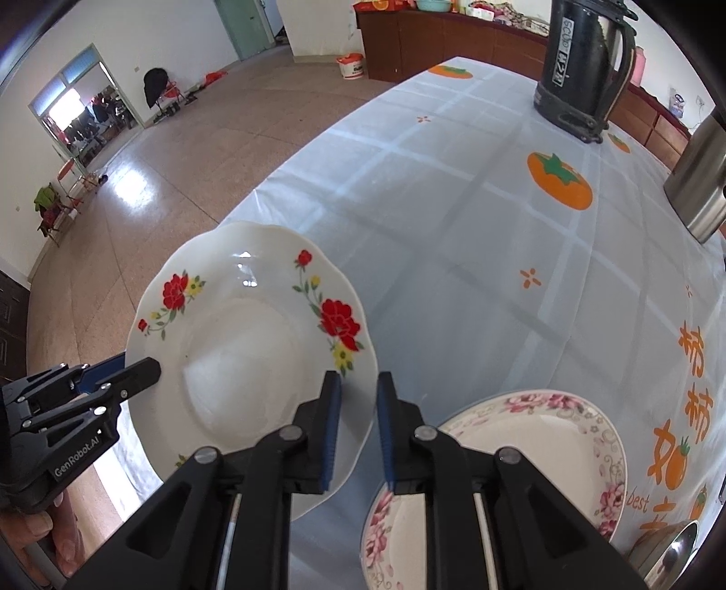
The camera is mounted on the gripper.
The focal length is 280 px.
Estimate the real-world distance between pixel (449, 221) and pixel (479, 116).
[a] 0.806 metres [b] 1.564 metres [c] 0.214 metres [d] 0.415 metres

c

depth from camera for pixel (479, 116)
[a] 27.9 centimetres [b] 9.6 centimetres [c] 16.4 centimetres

a

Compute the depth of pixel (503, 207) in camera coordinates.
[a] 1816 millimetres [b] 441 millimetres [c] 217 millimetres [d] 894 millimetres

c

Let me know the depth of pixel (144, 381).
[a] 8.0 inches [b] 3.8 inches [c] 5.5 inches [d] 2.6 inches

c

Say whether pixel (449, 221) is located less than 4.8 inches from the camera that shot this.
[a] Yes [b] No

b

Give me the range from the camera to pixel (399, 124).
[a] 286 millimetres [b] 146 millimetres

a

